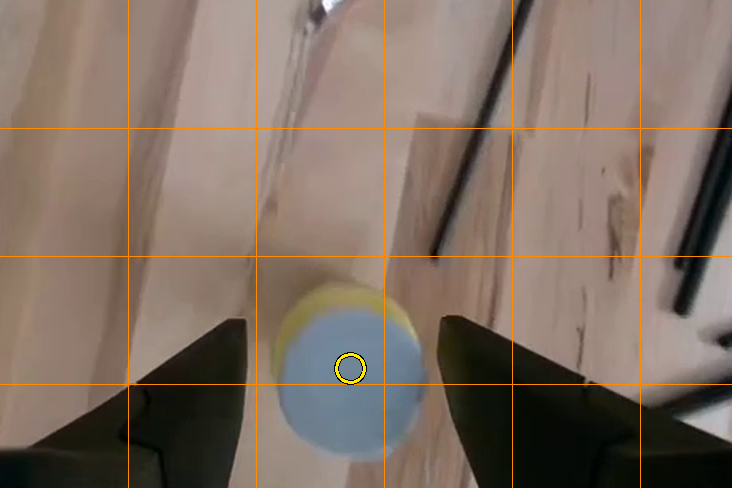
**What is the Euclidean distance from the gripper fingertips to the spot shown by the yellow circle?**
~2 centimetres

